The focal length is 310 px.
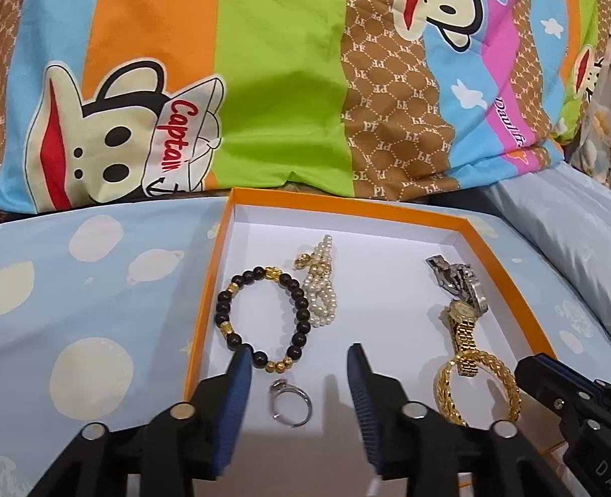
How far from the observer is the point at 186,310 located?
0.166 m

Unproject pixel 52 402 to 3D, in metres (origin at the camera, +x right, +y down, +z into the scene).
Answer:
(-0.127, 0.074, 0.101)

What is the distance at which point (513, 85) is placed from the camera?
1.459ft

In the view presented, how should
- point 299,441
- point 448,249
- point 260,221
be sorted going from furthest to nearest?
point 448,249, point 260,221, point 299,441

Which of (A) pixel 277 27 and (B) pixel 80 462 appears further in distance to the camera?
(A) pixel 277 27

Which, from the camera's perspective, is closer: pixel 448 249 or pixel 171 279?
pixel 171 279

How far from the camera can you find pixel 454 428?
65 mm

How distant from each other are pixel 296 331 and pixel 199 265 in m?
0.079

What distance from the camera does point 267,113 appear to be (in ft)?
0.992

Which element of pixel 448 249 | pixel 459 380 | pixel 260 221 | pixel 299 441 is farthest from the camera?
pixel 448 249

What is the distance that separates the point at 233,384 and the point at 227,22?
1.090 feet

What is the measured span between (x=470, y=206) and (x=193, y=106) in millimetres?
366

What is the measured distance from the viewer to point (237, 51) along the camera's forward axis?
0.265 metres

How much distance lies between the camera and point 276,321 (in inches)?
6.79

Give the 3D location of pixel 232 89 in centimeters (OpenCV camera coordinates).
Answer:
(-7.1, -15.9, 27.5)

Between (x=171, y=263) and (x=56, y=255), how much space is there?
0.098m

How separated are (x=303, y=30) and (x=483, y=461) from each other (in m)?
0.375

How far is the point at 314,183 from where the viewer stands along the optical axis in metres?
0.313

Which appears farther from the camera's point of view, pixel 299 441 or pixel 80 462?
pixel 299 441

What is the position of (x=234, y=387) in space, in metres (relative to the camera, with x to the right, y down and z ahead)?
(-0.023, 0.044, 0.090)

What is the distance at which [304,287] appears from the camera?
19.1 centimetres

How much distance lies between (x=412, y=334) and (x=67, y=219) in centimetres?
28.4

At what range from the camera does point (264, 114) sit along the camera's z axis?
0.990 ft
